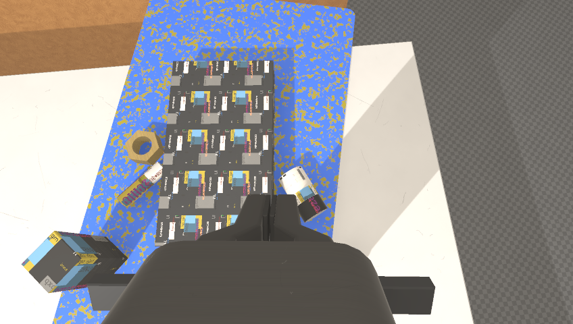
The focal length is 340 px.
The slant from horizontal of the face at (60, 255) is 0°.
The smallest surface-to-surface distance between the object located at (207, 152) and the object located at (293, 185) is 6 mm.
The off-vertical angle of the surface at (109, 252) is 0°.
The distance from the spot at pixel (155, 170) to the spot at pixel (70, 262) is 139 mm.
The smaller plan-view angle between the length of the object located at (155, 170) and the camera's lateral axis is 45°.
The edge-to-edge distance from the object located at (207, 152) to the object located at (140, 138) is 16 mm.
